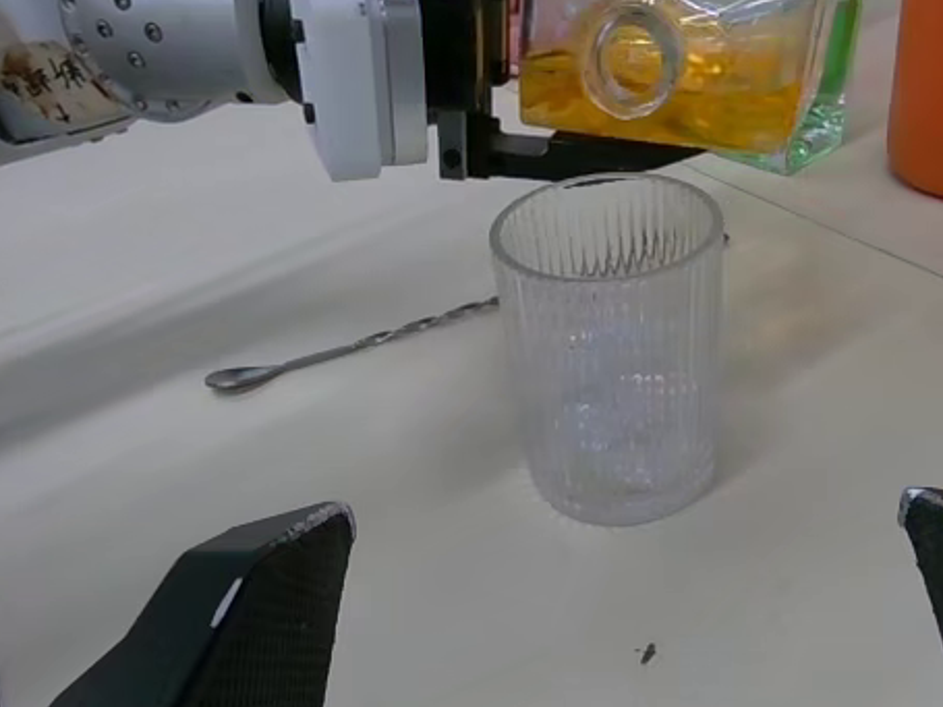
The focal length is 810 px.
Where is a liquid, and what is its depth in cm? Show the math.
Location: (728, 104)
Opposite edges: (521, 67), (799, 96)
Apparent span = sqrt((799 - 521)^2 + (96 - 67)^2) = 280 px
True span ≈ 8.2 cm
Depth = focal length * true span / apparent span = 810 * 8.2 / 280 = 23.7 cm
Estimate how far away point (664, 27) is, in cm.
22.3
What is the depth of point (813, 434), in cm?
30.0
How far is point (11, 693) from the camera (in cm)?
24.6
